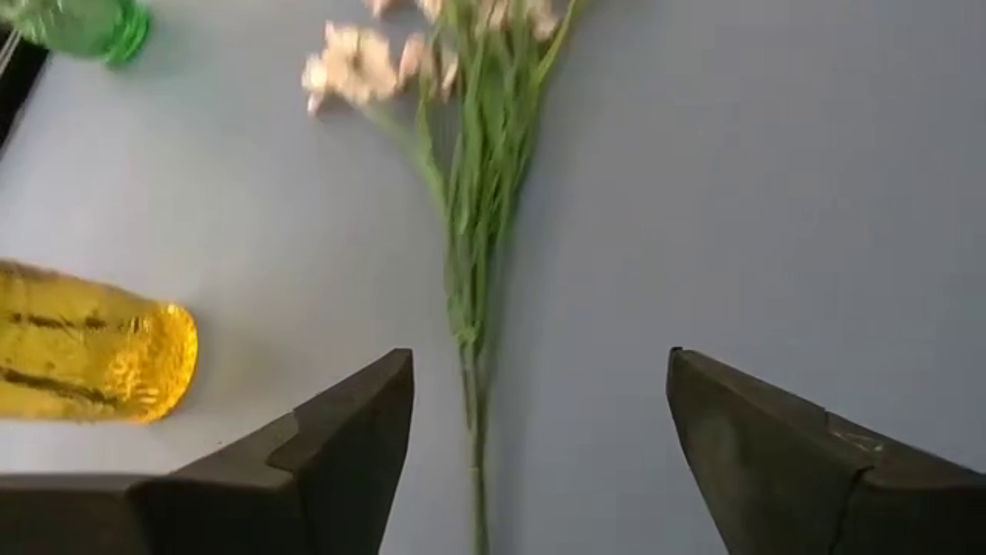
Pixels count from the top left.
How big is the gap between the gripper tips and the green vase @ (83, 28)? roughly 40.6 cm
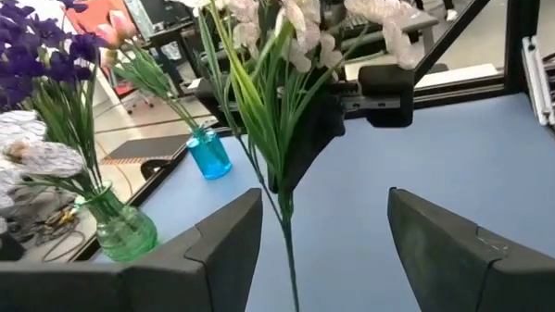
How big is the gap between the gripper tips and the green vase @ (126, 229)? roughly 41.9 cm
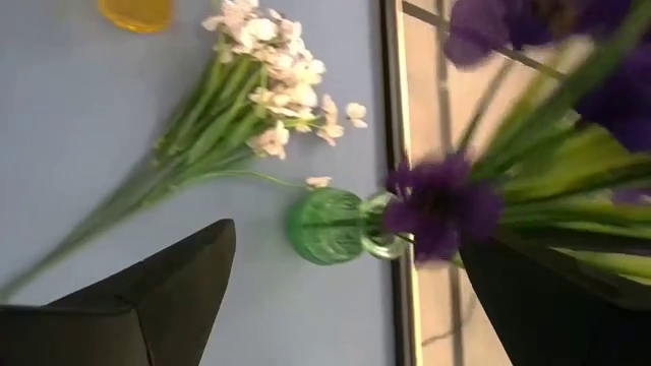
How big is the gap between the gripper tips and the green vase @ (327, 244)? roughly 17.5 cm
